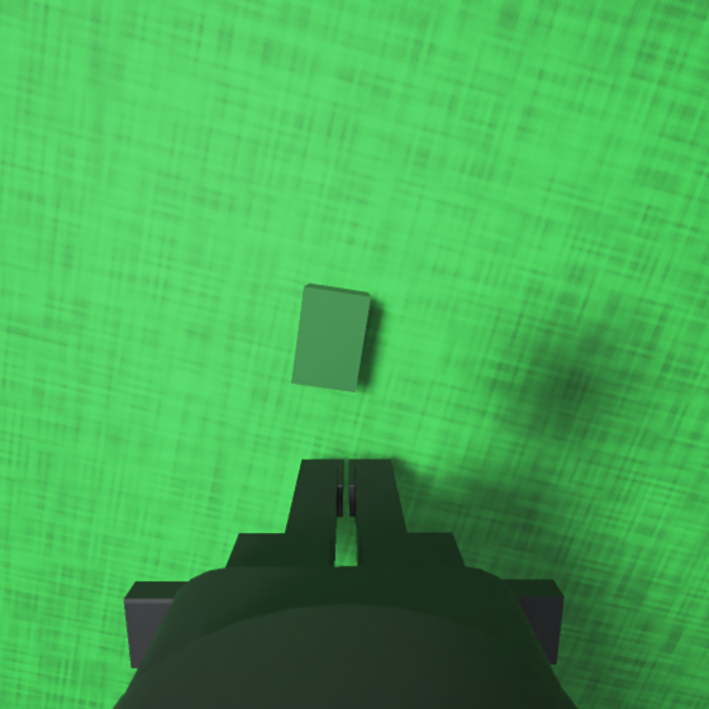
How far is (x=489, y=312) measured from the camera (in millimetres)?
155

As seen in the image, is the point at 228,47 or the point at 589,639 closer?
the point at 228,47

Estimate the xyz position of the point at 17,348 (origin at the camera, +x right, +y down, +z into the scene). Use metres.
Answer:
(-0.119, -0.002, 0.157)

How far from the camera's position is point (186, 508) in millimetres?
171

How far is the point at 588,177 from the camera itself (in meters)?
0.14

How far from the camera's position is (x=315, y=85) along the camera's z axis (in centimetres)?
13.9

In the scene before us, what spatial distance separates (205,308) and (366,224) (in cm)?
6.2

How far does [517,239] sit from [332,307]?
6.7cm

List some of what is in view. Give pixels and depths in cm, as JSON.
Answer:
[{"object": "block", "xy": [331, 337], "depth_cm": 13.8}]

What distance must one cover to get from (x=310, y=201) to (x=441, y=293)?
0.174 ft

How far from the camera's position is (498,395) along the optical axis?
16.1 cm

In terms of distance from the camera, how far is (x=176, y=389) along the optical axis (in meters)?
0.16

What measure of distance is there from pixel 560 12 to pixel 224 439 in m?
0.18

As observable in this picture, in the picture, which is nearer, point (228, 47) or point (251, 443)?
point (228, 47)

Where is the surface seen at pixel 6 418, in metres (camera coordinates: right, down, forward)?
(-0.126, 0.023, 0.163)

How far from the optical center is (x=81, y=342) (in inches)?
6.17

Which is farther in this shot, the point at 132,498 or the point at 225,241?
the point at 132,498

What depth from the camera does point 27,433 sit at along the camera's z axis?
16.4cm
